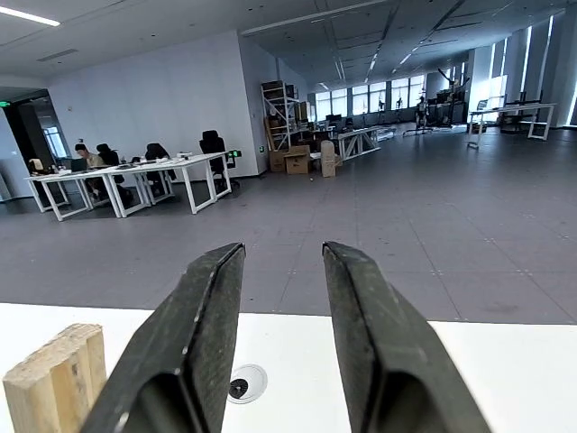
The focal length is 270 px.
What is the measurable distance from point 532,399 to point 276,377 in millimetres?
287

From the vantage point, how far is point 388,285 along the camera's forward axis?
68 mm

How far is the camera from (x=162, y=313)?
64mm

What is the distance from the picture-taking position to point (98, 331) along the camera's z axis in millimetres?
182

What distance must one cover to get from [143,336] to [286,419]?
31.1 centimetres

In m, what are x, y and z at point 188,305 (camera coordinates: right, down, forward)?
(-0.023, 0.017, 0.064)

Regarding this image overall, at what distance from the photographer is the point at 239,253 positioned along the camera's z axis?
0.304 feet

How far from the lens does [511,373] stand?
1.053 feet

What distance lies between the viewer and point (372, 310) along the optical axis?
6.1 centimetres

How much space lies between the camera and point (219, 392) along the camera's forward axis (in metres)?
0.069

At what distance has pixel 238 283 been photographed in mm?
91

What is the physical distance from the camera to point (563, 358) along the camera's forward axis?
1.070ft

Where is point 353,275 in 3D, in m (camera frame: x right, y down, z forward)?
(0.018, 0.011, 0.071)

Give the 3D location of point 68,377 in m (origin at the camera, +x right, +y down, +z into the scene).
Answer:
(-0.128, 0.085, 0.160)
